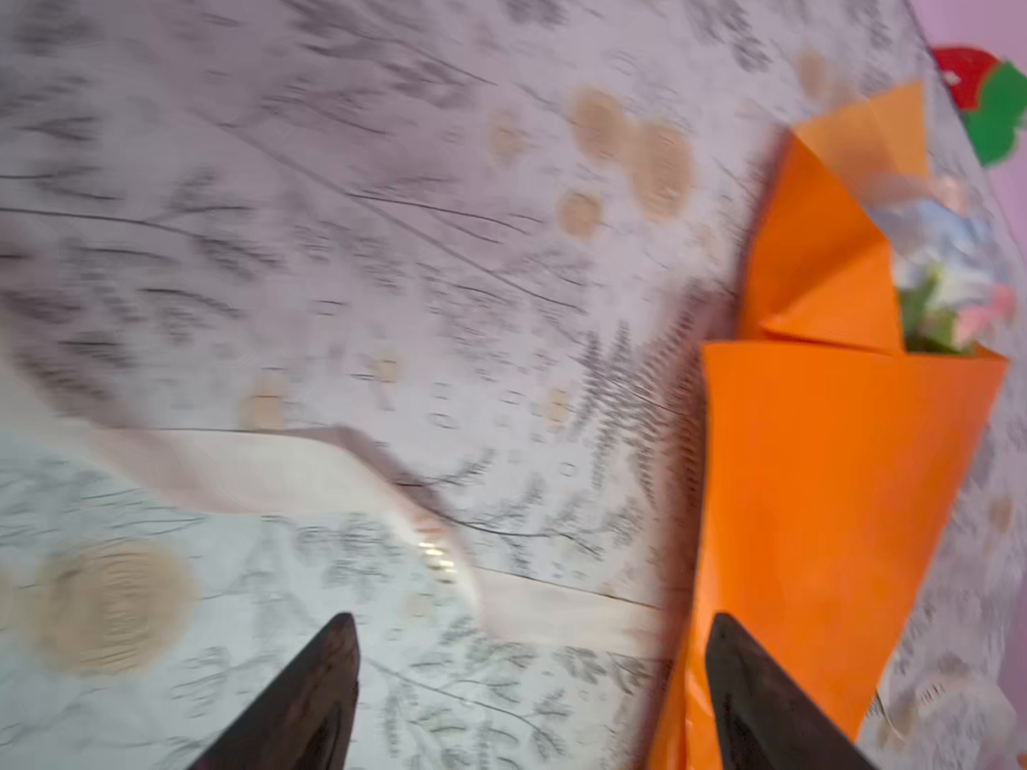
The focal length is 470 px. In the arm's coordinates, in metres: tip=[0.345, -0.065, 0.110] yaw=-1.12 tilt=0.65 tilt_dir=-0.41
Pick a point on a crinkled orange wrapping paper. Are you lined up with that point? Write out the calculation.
Crinkled orange wrapping paper: pixel (847, 422)
Where the gripper would land if lowered straight down: (396, 496)
Offset right in the picture ≈ 0.243 m
Offset up in the picture ≈ 0.010 m
Picture right, in the arm's axes = (cos(yaw), sin(yaw)) = (cos(-1.12), sin(-1.12)) = (0.436, -0.900)
Picture up, in the arm's axes = (-sin(yaw), cos(yaw)) = (0.900, 0.436)
Move = offset right · picture right + offset up · picture up = 0.243 · (0.436, -0.900) + 0.010 · (0.900, 0.436) = (0.115, -0.214) m
Target = tip + move = (0.345, -0.065) + (0.115, -0.214) = (0.460, -0.279) m
Length of the move = √(0.115² + (-0.214)²) = 0.243 m
Lined up (within 0.02 m)? 0.243 ≥ 0.02, so no
